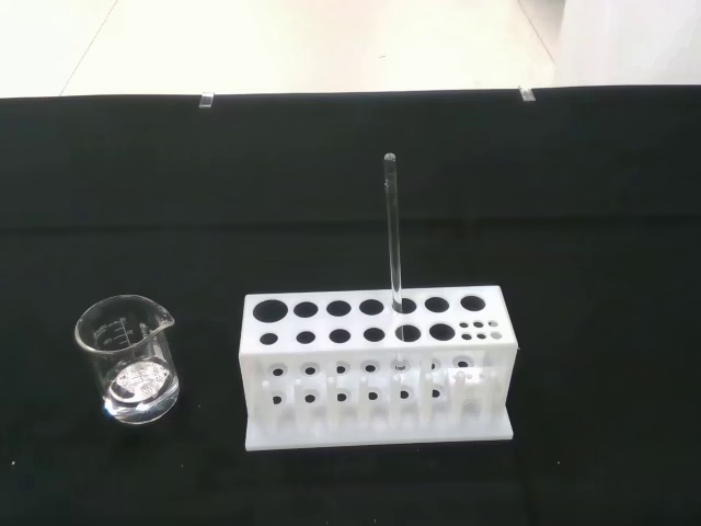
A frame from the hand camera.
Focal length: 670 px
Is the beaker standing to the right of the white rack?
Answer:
No, the beaker is to the left of the white rack.
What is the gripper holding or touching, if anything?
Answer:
Nothing; no gripper is visible
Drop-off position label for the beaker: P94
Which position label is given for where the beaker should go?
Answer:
P94
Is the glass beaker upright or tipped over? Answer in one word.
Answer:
Upright
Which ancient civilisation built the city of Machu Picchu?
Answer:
The Inca civilisation built Machu Picchu.
If I'm looking through this camera, how far away is the spot at pixel (x=621, y=377)? Round it.
Answer:
63 cm.
